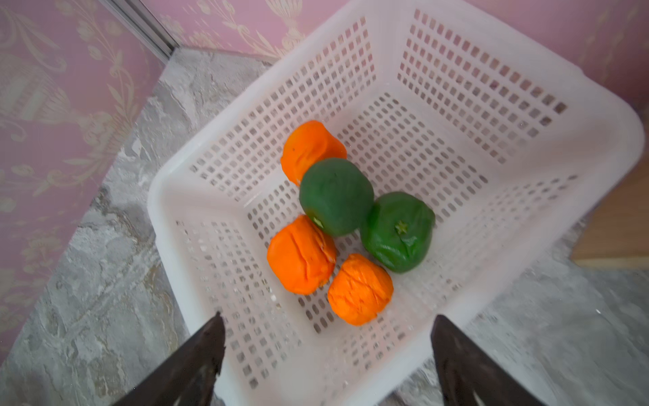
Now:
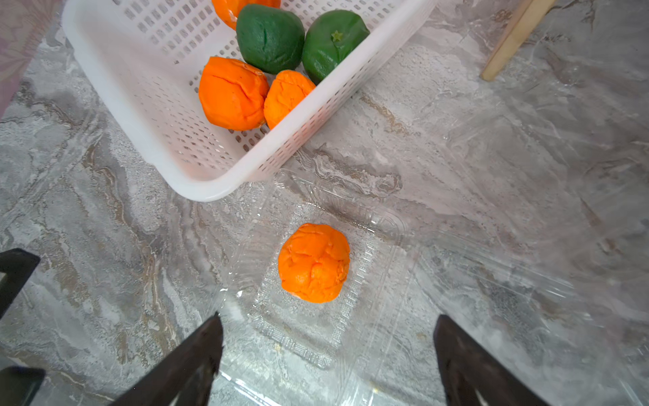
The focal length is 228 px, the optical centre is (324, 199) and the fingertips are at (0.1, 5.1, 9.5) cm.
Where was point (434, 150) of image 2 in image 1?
[514, 344]
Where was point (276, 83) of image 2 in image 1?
[344, 278]
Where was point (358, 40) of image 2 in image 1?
[426, 232]
